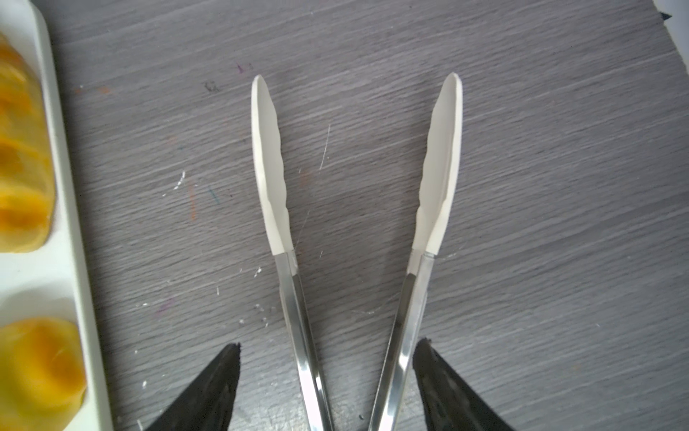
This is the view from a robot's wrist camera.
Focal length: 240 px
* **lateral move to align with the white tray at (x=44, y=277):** left: 6.6 inches
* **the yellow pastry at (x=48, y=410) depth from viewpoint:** 4.5 inches
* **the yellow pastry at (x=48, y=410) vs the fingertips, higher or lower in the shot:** lower
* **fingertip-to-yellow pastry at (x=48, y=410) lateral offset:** left: 5.2 inches
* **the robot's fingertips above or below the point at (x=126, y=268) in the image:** below
